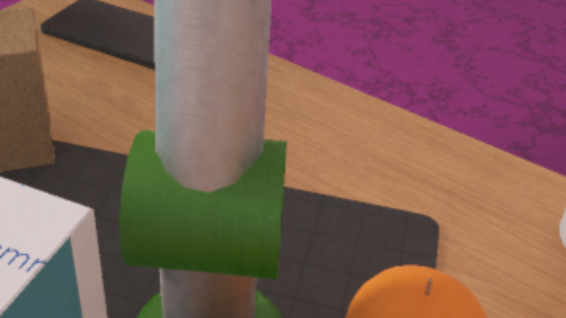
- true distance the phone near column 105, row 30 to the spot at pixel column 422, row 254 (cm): 36.7
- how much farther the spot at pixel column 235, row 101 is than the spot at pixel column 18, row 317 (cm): 4.8
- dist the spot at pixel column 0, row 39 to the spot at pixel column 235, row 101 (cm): 26.7
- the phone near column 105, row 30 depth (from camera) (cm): 68.7
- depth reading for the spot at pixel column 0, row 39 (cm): 48.9
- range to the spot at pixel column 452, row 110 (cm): 170.3
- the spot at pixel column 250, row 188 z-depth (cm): 31.1
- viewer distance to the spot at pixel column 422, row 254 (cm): 49.7
